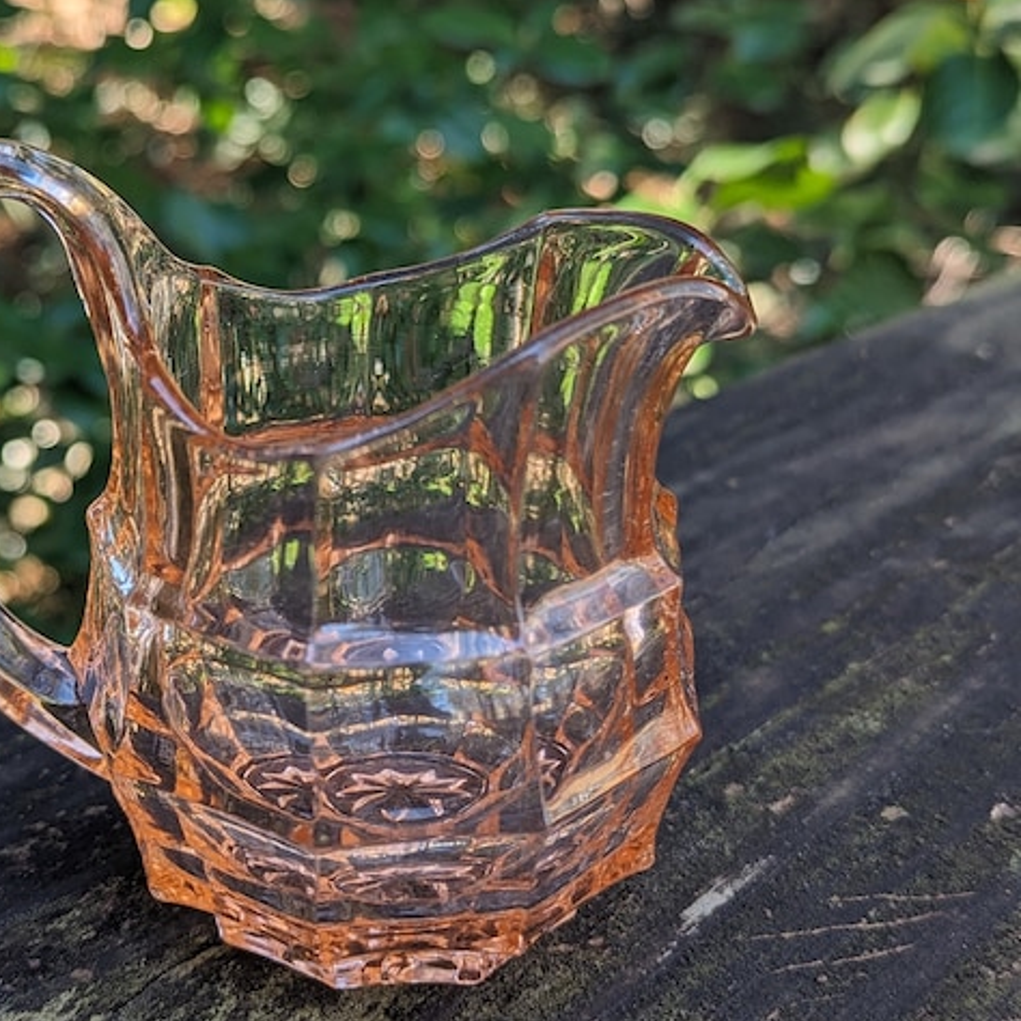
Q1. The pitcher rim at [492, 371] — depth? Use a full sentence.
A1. The distance between the lens and the pitcher rim at [492, 371] is 0.243 m.

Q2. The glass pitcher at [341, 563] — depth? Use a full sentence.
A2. The distance between the lens and the glass pitcher at [341, 563] is 0.257 m.

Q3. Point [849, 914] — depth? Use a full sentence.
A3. The distance between the lens and point [849, 914] is 0.272 m.

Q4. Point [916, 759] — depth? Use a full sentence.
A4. The distance between the lens and point [916, 759] is 0.303 m.

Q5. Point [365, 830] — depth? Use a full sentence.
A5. The distance between the lens and point [365, 830] is 0.256 m.

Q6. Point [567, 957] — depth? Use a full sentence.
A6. The distance between the lens and point [567, 957] is 0.267 m.

